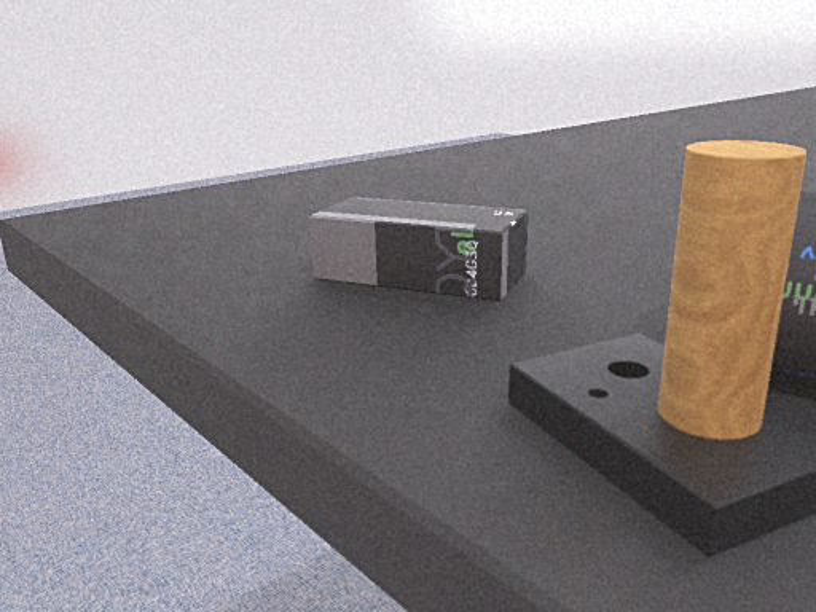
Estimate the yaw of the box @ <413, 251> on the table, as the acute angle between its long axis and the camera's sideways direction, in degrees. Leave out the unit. 23
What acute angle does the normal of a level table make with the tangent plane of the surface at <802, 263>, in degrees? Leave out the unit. 29
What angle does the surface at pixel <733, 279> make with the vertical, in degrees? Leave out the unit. 0
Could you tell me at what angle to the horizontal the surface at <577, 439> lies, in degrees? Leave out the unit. 90
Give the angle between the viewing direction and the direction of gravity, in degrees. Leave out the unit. 69
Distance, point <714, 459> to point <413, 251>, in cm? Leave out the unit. 14.4
